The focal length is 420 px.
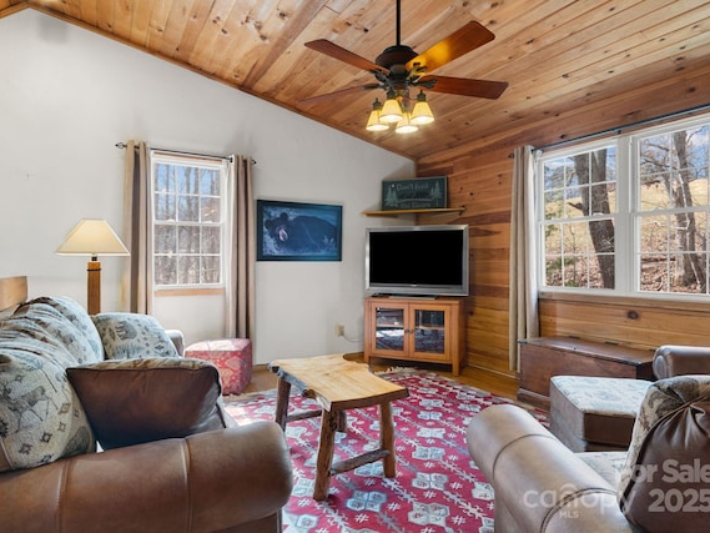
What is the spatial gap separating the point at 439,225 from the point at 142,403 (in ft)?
12.4

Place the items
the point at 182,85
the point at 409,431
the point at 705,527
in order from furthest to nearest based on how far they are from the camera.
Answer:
the point at 182,85 → the point at 409,431 → the point at 705,527

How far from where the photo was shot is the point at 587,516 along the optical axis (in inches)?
33.3

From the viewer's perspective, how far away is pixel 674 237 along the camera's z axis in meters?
3.09

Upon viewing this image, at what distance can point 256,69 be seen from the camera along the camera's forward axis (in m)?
3.77

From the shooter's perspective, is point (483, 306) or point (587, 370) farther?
point (483, 306)

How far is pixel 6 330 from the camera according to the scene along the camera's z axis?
49.2 inches

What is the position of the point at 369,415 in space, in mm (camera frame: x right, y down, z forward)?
(106, 1068, 3012)

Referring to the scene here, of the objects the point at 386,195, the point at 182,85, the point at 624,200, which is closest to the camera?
the point at 624,200

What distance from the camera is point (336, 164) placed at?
471 centimetres

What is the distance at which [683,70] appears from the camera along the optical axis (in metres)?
2.86

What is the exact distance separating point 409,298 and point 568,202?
1691 mm

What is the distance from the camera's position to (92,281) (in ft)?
10.4

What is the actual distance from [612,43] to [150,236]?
3768 mm

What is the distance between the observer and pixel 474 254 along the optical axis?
14.5 ft

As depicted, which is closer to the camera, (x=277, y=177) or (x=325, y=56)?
(x=325, y=56)

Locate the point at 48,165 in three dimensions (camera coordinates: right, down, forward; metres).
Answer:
(-2.57, -0.85, 3.43)

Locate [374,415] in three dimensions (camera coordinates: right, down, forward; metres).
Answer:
(0.14, 1.07, 3.02)

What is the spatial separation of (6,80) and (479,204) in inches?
170

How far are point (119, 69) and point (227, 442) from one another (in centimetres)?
390

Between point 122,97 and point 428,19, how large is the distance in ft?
8.96

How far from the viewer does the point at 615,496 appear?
0.91 metres

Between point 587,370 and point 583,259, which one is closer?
point 587,370
